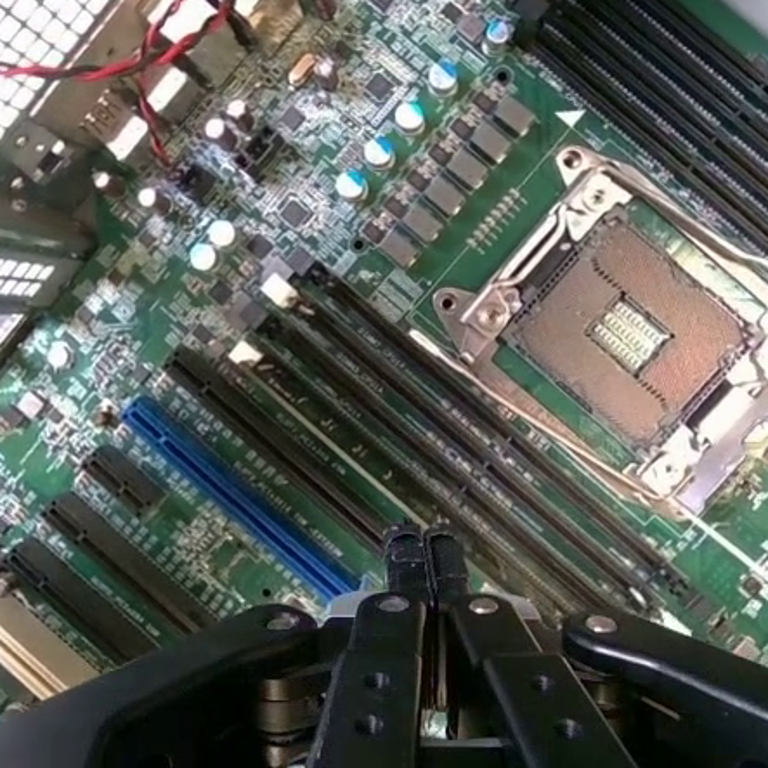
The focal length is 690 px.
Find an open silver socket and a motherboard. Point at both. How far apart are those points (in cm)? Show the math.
Open silver socket: at (633, 337), depth ≈ 20.3 cm
Motherboard: at (337, 146), depth ≈ 20.8 cm
Gap across the image ≈ 10.6 cm
Depth gap = 20.8 − 20.3 = 0.5 cm
Straight-line distance = √(gap across the image² + depth gap²) = √(10.6² + 0.5²) = 10.6 cm
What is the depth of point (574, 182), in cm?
19.9
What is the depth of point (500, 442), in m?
0.203
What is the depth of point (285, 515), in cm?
21.4
